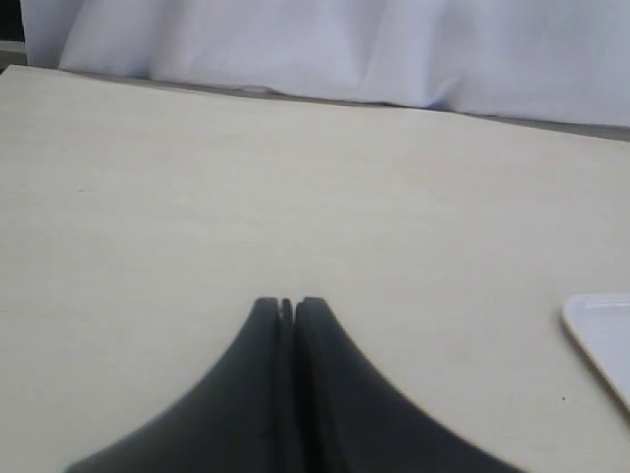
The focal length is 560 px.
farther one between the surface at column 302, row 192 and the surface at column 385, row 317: surface at column 302, row 192
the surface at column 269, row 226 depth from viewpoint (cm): 46
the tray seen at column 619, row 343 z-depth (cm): 40
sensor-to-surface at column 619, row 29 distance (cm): 59
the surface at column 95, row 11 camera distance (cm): 56
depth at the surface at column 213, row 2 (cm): 55
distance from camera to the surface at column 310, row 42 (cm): 58
